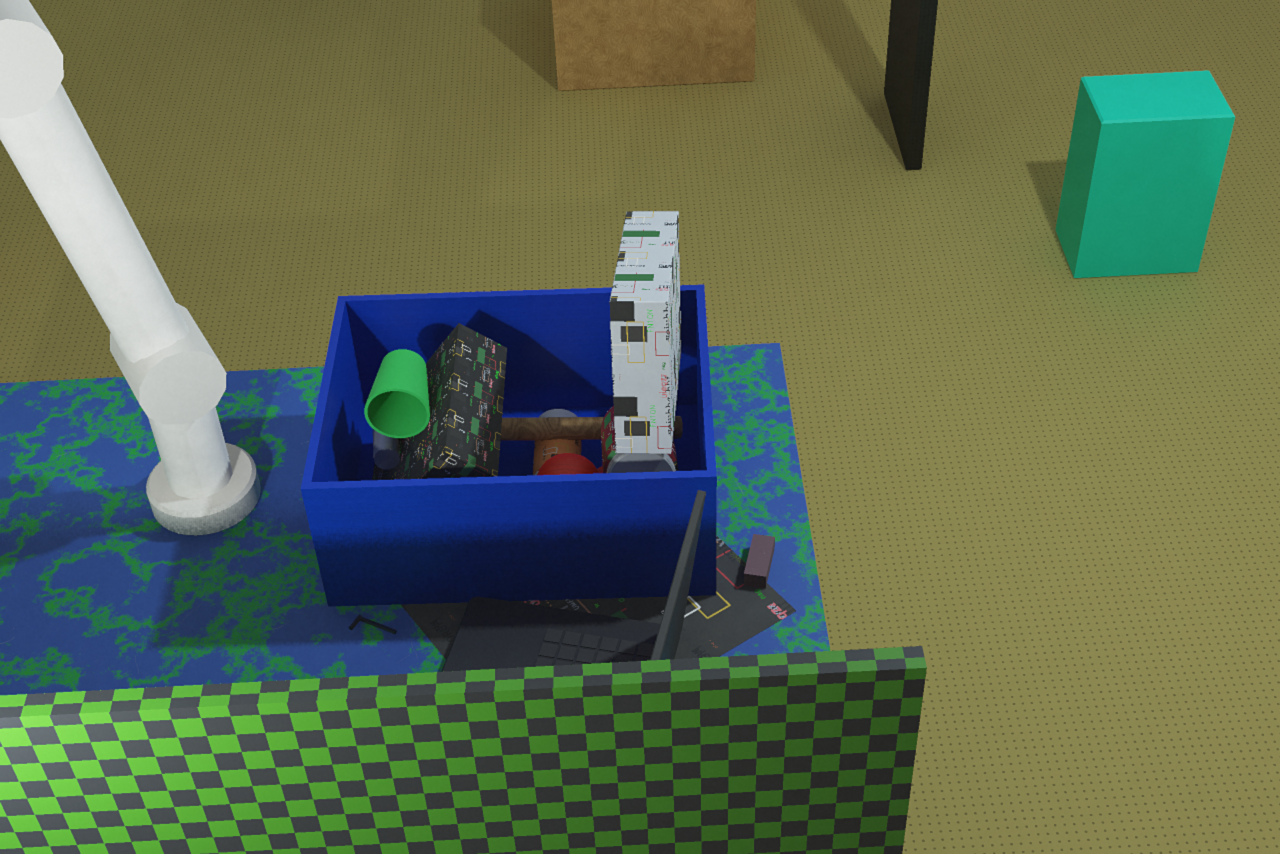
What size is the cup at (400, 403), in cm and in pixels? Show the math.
Real size ~ 9.0 cm
Edge pixels: (388, 436), (419, 355)
Apparent size = sqrt((419 - 388)**2 + (436 - 355)**2) = 87 px
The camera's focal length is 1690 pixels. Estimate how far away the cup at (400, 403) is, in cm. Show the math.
Depth = focal length * real size / apparent size = 1690 * 9.0 / 87 = 174.8 cm
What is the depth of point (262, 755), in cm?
122.6
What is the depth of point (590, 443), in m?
1.903
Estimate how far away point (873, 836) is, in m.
1.330
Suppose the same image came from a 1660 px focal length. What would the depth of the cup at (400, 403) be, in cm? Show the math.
Depth = focal length * real size / apparent size = 1660 * 9.0 / 87 = 171.7 cm
